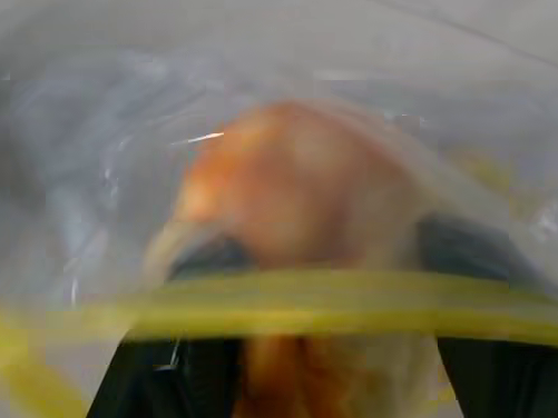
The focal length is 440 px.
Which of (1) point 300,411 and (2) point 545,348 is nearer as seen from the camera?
(2) point 545,348

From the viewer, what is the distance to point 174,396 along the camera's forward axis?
2.52 inches

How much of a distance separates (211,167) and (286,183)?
0.060ft

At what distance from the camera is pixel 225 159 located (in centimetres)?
10.2

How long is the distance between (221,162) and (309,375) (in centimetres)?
5.0

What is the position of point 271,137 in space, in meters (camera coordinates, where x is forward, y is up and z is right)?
(0.104, 0.017, -0.002)

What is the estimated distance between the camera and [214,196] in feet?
0.323

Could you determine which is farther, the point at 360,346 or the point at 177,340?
the point at 360,346

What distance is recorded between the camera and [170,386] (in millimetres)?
64

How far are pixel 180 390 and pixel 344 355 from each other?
0.036 metres

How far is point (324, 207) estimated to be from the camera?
0.321ft

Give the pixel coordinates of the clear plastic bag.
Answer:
[85,206]

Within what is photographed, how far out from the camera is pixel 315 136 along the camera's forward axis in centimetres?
10.6

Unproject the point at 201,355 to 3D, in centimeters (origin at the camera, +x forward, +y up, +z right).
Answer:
(6.9, -2.3, -1.2)

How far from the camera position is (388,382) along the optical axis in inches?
3.68

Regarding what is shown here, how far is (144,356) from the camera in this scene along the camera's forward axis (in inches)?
2.57

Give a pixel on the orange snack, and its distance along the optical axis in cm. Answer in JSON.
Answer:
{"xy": [295, 206], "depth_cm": 9.7}
